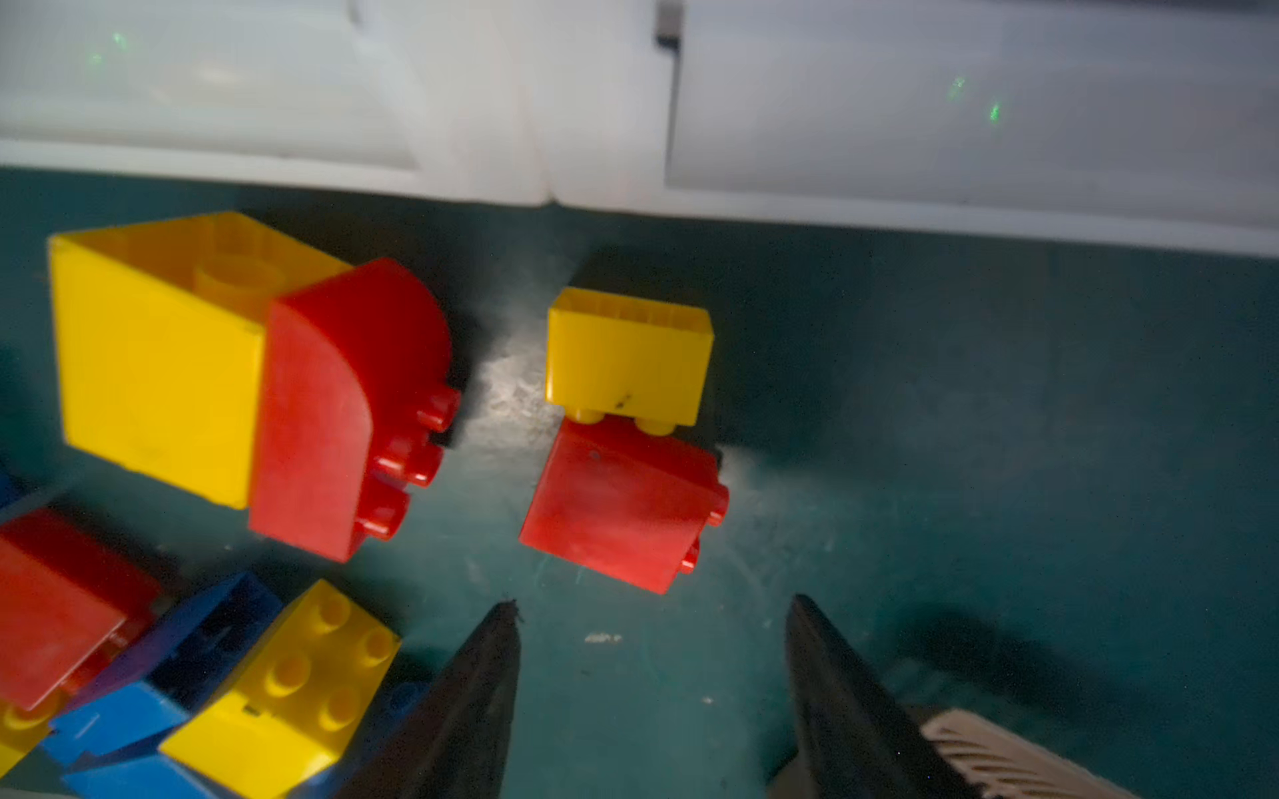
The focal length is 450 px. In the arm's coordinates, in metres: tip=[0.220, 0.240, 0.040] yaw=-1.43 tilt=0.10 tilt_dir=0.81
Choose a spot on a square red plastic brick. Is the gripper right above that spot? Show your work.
Square red plastic brick: at (628, 497)
Spot straight below the gripper: (640, 571)
Gap right in the picture ≈ -0.003 m
Gap up in the picture ≈ 0.020 m
Picture right, in the arm's axes = (cos(yaw), sin(yaw)) = (cos(-1.43), sin(-1.43)) = (0.140, -0.990)
Picture up, in the arm's axes = (-sin(yaw), cos(yaw)) = (0.990, 0.140)
Move = gap right · picture right + gap up · picture up = -0.003 · (0.140, -0.990) + 0.020 · (0.990, 0.140) = (0.019, 0.006) m
Target = tip + move = (0.220, 0.240) + (0.019, 0.006) = (0.239, 0.246) m
Length of the move = √(0.019² + 0.006²) = 0.01992 m
Lined up (within 0.02 m)? 0.01992 < 0.02, so yes
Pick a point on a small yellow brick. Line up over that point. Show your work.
Small yellow brick: at (628, 351)
Spot straight below the gripper: (640, 571)
Gap right in the picture ≈ -0.003 m
Gap up in the picture ≈ 0.053 m
Picture right, in the arm's axes = (cos(yaw), sin(yaw)) = (cos(-1.43), sin(-1.43)) = (0.140, -0.990)
Picture up, in the arm's axes = (-sin(yaw), cos(yaw)) = (0.990, 0.140)
Move = gap right · picture right + gap up · picture up = -0.003 · (0.140, -0.990) + 0.053 · (0.990, 0.140) = (0.052, 0.010) m
Target = tip + move = (0.220, 0.240) + (0.052, 0.010) = (0.272, 0.250) m
Length of the move = √(0.052² + 0.010²) = 0.053 m
Already lined up (within 0.02 m)? 0.053 ≥ 0.02, so no
